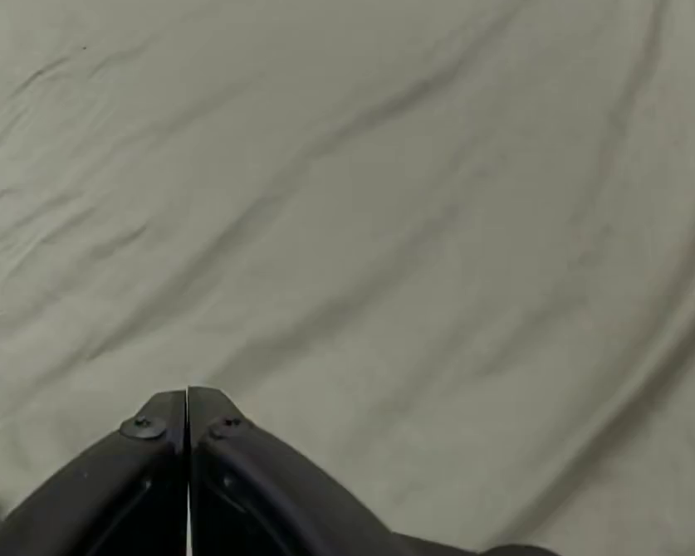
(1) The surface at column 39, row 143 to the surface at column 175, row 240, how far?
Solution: The distance is about 183 millimeters.
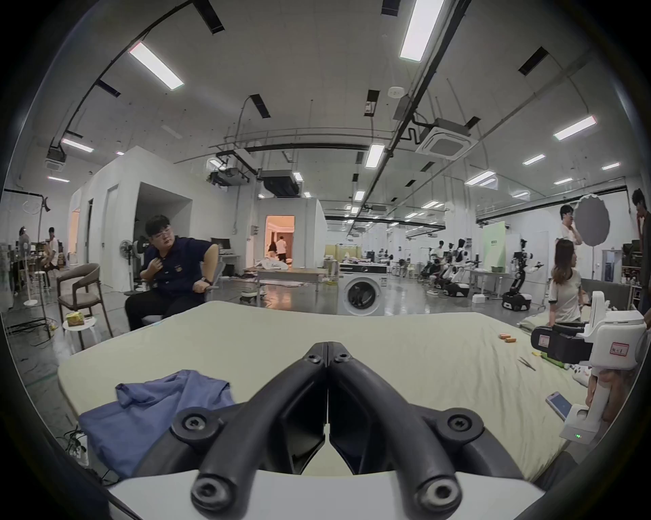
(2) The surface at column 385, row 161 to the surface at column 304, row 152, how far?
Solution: The distance is about 4042 millimeters.
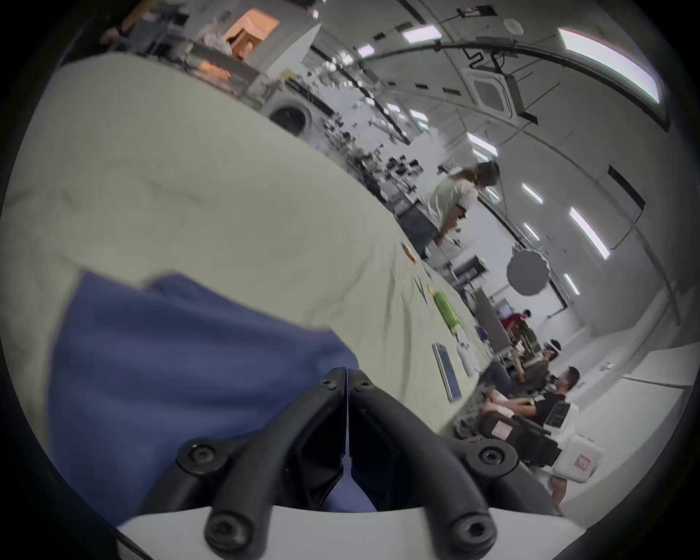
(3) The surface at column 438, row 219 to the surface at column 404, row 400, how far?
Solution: The distance is about 1374 millimeters.
